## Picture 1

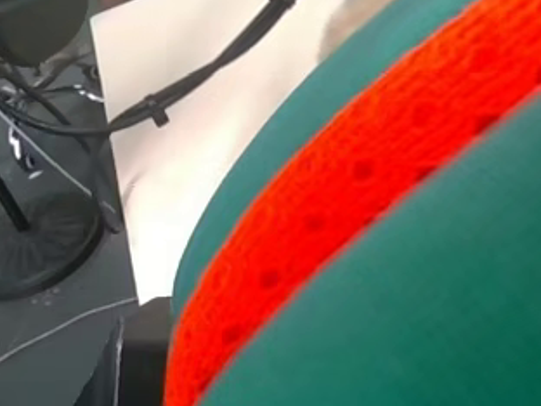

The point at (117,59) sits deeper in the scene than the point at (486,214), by fifty-nine centimetres.
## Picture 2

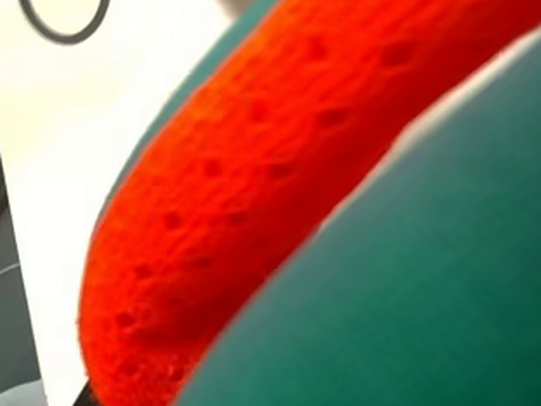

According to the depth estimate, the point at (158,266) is six centimetres from the camera.
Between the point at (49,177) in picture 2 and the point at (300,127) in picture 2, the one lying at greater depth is the point at (49,177) in picture 2.
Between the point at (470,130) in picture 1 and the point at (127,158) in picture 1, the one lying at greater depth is the point at (127,158) in picture 1.
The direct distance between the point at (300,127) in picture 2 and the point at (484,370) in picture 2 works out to two centimetres.
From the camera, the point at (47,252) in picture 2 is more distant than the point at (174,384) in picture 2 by twenty-eight centimetres.
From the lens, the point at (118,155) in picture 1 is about forty-nine centimetres away.
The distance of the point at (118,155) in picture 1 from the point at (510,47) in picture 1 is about forty-six centimetres.
